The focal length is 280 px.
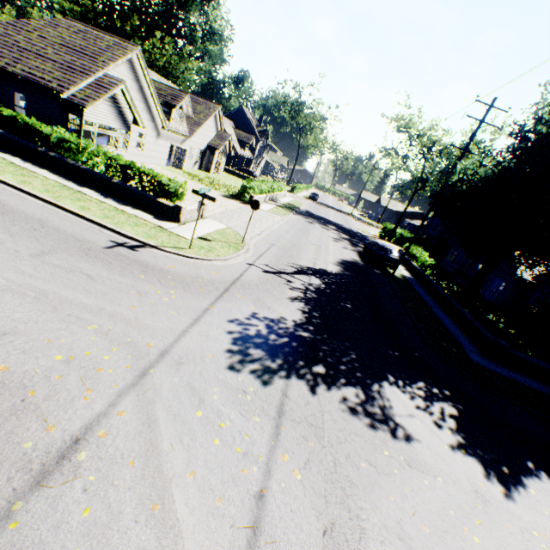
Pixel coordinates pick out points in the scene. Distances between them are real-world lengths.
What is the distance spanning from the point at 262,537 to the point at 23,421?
3.59 m

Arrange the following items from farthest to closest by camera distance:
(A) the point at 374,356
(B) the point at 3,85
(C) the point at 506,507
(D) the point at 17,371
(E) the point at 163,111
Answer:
(E) the point at 163,111
(B) the point at 3,85
(A) the point at 374,356
(C) the point at 506,507
(D) the point at 17,371

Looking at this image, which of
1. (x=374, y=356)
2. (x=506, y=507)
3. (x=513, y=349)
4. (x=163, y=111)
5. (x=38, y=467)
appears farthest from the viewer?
(x=163, y=111)

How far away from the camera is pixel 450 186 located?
53.3 feet

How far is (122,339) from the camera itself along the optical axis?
225 inches

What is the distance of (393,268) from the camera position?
21.4m

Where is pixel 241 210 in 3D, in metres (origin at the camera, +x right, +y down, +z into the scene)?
(-2.69, -5.07, 21.80)

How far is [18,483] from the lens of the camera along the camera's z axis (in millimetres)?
3207

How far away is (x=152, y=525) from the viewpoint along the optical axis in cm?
331

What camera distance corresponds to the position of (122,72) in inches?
740

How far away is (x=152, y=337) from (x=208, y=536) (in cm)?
376

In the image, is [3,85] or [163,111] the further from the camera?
[163,111]

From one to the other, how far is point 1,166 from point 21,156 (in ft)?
8.75

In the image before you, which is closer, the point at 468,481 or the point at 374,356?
the point at 468,481

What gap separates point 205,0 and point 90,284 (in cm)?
8360

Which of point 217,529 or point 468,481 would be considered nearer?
point 217,529

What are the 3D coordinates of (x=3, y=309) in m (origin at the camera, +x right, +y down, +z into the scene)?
(-5.22, 0.67, 5.30)

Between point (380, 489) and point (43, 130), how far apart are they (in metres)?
19.2

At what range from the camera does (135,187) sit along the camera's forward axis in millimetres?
13344

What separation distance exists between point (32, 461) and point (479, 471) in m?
8.26

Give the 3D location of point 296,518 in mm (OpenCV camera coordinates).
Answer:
(314, 3494, 3943)

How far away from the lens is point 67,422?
3961 mm

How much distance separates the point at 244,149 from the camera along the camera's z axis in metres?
48.9
